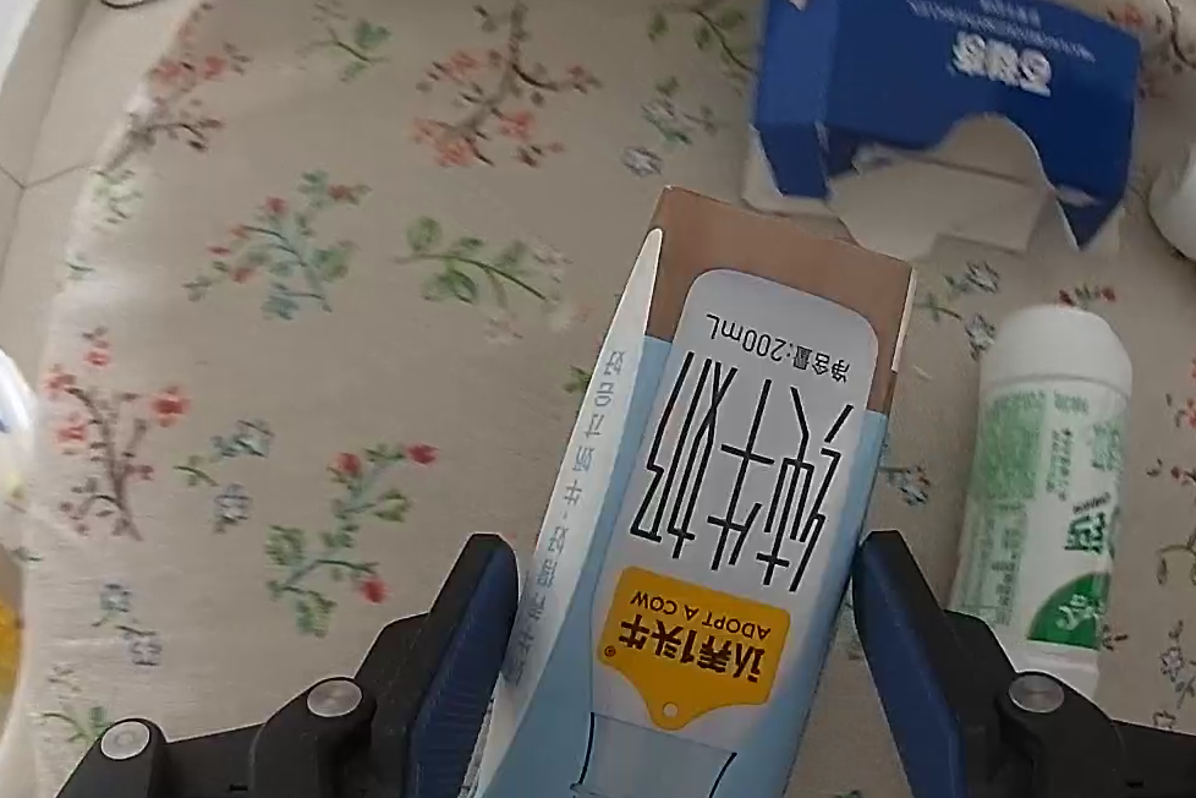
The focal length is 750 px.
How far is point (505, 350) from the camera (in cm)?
18.9
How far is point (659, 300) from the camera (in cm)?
11.1
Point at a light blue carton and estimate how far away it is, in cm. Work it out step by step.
Location: (701, 529)
Edge pixels: (547, 515), (839, 603)
Size in pixels = sqrt((839 - 547)^2 + (603 - 515)^2) = 305 px
Actual size: about 4.5 cm
Depth = focal length * actual size / size in pixels = 750 * 4.5 / 305 = 11.1 cm
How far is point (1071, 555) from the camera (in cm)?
14.5
